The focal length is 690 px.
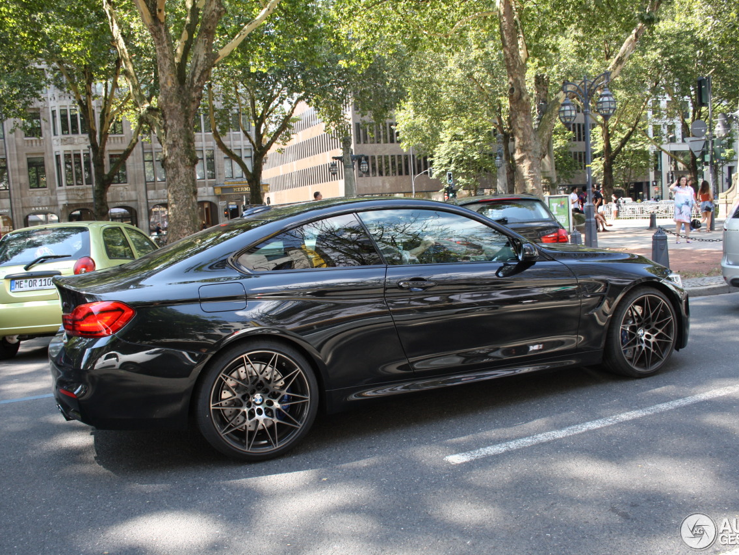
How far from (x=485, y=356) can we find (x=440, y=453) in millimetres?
886

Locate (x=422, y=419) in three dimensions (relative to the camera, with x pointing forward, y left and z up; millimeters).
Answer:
(4744, -366, -974)

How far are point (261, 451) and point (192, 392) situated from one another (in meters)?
0.55

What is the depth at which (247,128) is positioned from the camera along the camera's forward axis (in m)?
60.2

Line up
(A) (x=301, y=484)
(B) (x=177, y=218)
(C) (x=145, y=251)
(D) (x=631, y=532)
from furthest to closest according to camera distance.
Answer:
(B) (x=177, y=218)
(C) (x=145, y=251)
(A) (x=301, y=484)
(D) (x=631, y=532)

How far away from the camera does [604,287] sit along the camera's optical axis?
17.1 ft

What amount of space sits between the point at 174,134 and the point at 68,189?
42268 millimetres

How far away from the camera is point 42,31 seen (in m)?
21.4

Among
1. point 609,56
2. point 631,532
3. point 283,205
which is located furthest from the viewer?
point 609,56

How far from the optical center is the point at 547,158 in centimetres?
3112

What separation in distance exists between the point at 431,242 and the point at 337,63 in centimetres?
2692

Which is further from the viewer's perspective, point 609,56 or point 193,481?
point 609,56

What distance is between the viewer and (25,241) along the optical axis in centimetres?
807

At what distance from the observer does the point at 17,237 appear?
8.17 meters

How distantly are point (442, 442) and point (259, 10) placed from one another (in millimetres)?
20785

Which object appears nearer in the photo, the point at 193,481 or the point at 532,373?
the point at 193,481

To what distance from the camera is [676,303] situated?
5600 millimetres

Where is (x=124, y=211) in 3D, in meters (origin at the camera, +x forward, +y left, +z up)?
(55.87, 19.97, 5.40)

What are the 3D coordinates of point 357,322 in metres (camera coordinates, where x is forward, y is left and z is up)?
(4.29, 0.08, -0.28)

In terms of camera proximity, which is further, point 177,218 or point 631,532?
point 177,218

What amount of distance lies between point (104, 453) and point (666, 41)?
40.1 metres

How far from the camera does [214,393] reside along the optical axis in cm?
397

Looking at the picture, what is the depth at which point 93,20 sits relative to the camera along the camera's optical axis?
21.2 m
